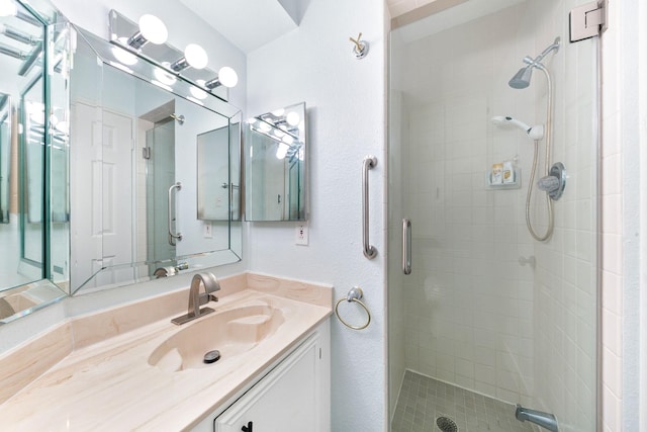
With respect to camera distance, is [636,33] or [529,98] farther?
[529,98]

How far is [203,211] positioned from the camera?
3.81 feet

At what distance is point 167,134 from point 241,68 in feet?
2.18

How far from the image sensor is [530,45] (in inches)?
40.6

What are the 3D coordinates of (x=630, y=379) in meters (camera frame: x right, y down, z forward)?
(0.81, 0.43, 0.59)

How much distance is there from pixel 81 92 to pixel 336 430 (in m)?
1.74

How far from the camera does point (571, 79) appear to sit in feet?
2.70

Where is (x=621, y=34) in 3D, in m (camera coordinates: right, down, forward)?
(0.79, -0.48, 0.60)

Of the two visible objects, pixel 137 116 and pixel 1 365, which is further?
pixel 137 116

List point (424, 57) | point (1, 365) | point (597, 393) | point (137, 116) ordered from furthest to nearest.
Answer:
1. point (424, 57)
2. point (137, 116)
3. point (597, 393)
4. point (1, 365)

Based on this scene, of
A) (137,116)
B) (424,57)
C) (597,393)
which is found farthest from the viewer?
(424,57)

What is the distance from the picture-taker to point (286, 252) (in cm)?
124

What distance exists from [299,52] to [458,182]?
1.09m

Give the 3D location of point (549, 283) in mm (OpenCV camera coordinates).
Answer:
(1004, 301, 1005)

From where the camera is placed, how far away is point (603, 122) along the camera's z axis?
67 cm

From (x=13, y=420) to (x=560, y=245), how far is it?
1708 millimetres

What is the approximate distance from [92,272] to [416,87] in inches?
62.3

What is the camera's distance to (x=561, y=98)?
2.93 feet

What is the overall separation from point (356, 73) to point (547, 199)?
1011 millimetres

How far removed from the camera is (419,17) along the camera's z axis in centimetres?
107

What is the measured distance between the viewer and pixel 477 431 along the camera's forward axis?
3.48ft

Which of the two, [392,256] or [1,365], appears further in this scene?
[392,256]

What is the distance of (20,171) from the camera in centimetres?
59
